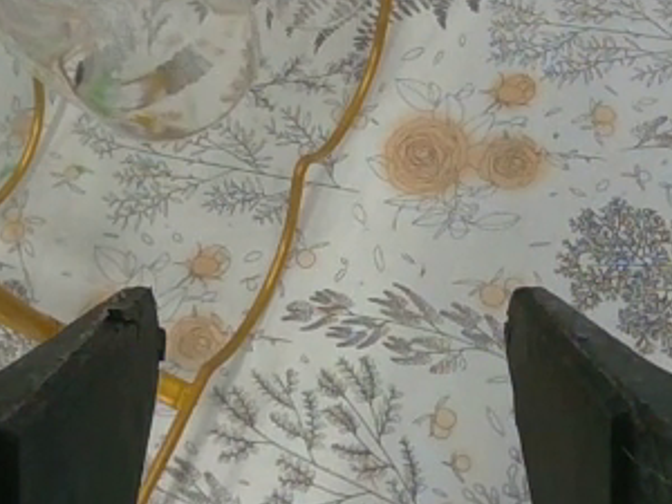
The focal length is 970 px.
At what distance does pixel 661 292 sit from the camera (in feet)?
1.44

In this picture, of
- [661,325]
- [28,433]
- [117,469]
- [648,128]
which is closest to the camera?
[28,433]

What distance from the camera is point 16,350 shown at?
46.8 cm

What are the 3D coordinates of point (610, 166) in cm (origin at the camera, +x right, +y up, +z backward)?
(13.1, 4.1, -46.0)

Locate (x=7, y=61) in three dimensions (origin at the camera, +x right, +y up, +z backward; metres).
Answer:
(-0.179, 0.105, -0.524)

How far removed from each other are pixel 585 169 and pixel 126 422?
368 mm

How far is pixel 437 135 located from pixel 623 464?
39.4cm

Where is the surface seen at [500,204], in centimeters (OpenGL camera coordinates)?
(7.8, 2.3, -46.1)

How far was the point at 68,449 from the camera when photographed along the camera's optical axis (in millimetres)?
103

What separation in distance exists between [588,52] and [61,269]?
0.930 ft

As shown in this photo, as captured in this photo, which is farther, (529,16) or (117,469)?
(529,16)

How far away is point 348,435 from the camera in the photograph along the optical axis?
43.4 centimetres

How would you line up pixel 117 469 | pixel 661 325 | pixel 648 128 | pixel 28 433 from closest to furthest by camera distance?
pixel 28 433 → pixel 117 469 → pixel 661 325 → pixel 648 128

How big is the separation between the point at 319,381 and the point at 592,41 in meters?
0.22

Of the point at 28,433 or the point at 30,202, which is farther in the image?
the point at 30,202

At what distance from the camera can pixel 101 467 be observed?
0.12 m

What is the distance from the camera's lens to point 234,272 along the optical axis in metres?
0.47

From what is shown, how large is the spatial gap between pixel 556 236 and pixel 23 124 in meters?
0.28

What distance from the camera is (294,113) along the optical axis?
491 millimetres

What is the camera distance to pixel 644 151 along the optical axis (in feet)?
1.51

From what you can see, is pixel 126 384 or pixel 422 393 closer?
pixel 126 384

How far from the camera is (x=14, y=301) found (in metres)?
0.40

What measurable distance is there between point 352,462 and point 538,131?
18.1 cm
